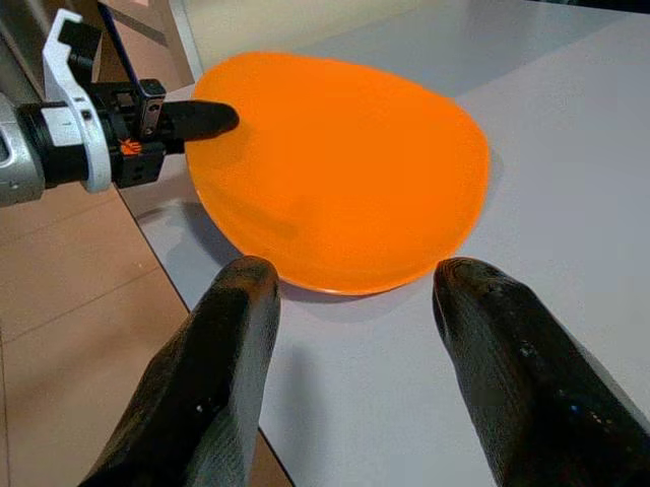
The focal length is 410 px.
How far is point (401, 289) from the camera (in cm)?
23.8
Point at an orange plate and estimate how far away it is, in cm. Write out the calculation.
Location: (348, 178)
Opposite edges: (186, 153), (482, 200)
Size in the image = sqrt((482 - 186)^2 + (200 - 153)^2) = 300 px
True size: about 20.0 cm
Distance from the camera = focal length * true size / size in the image = 410 * 20.0 / 300 = 27.3 cm
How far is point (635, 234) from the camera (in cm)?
24.3
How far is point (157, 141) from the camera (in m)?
0.25
